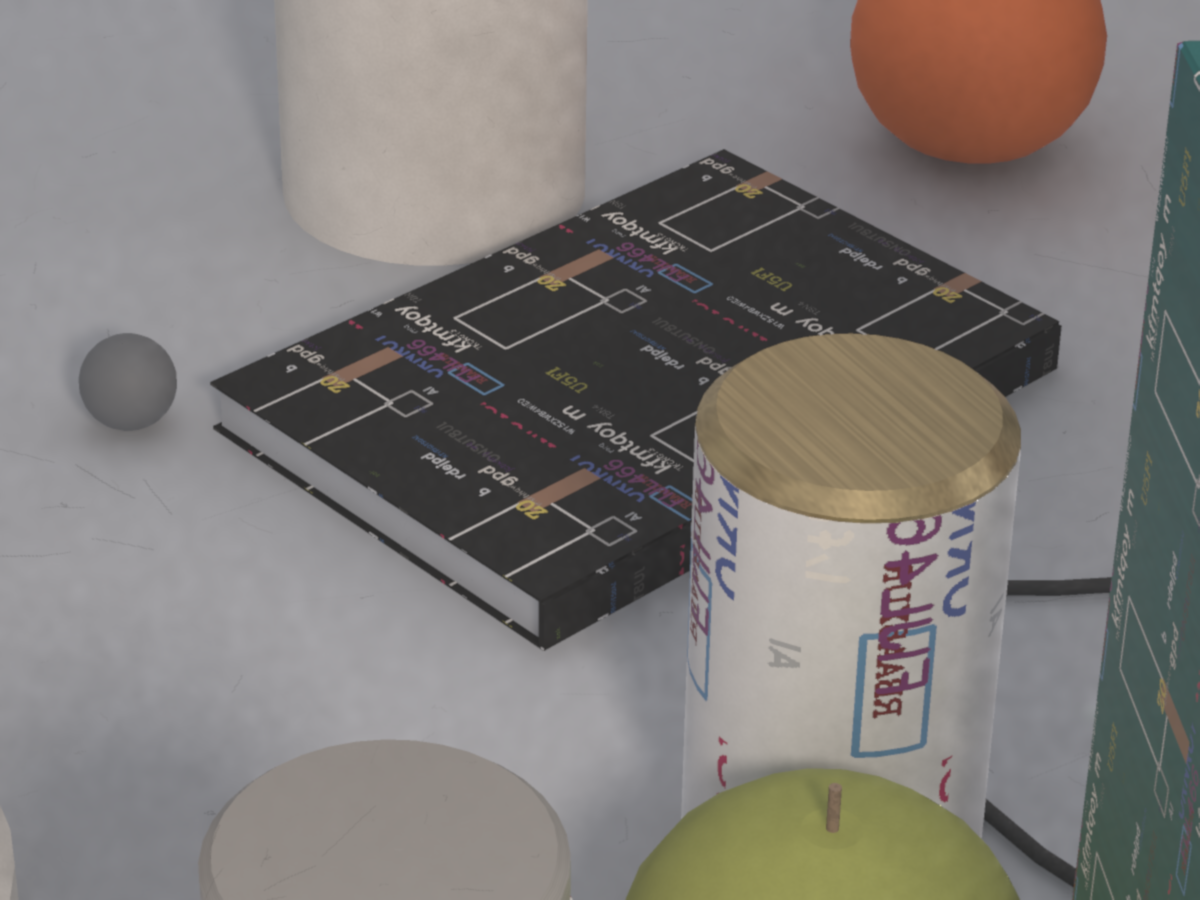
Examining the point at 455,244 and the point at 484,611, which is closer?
the point at 484,611

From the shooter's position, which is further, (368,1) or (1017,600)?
(368,1)

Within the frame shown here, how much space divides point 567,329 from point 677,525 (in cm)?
9.5

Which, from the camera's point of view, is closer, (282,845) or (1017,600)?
(282,845)

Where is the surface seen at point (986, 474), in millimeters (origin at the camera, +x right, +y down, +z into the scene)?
(76, 5, 665)

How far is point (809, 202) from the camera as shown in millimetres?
965

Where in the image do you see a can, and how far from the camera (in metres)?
[849, 569], 0.662 metres

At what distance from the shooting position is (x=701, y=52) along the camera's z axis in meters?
1.07

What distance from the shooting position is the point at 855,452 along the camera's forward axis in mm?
667

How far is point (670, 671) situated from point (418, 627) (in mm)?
63

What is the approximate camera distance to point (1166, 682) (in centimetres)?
52.4

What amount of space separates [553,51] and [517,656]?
0.21m

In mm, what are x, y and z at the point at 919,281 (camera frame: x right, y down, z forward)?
(88, -47, 930)

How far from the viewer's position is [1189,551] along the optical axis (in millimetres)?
507

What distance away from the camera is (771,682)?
683 mm

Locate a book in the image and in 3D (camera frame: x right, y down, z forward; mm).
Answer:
[593, 383], at (-2, -18, 884)

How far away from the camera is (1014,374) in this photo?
2.976 feet

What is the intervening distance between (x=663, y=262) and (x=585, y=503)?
0.12m

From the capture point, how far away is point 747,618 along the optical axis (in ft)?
2.23
